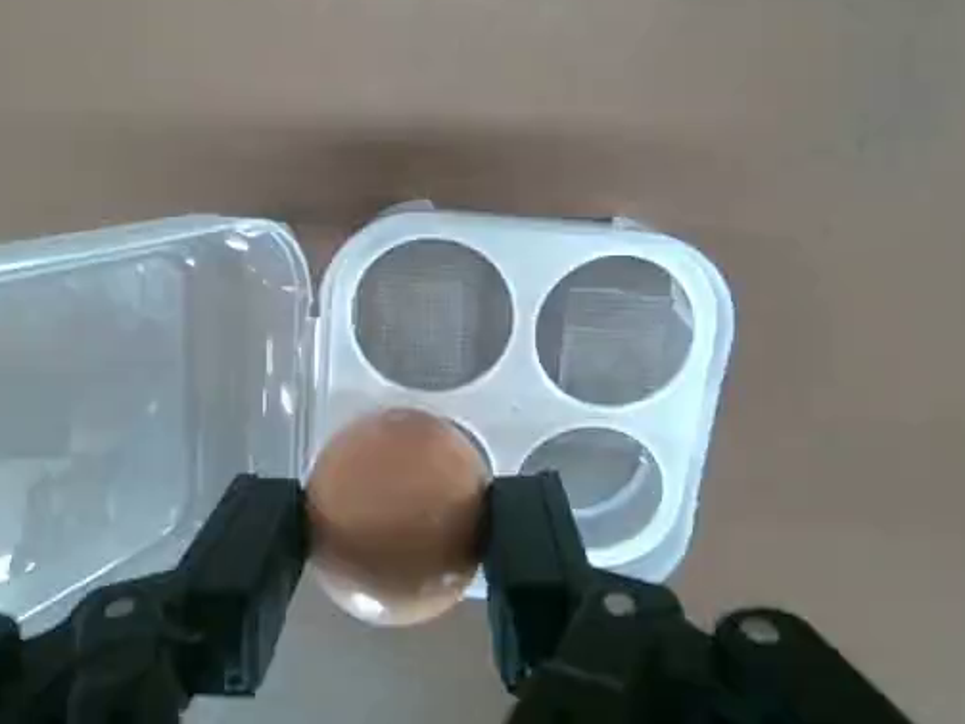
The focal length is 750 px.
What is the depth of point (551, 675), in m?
0.082
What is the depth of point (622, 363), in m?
0.219
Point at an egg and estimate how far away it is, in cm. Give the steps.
Location: (398, 482)
Opposite edges: (398, 410), (398, 625)
Size in pixels = 625 - 410 = 215 px
Actual size ≈ 3.7 cm
Depth = focal length · actual size / size in pixels = 750 · 3.7 / 215 = 12.9 cm
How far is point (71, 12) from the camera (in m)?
0.196
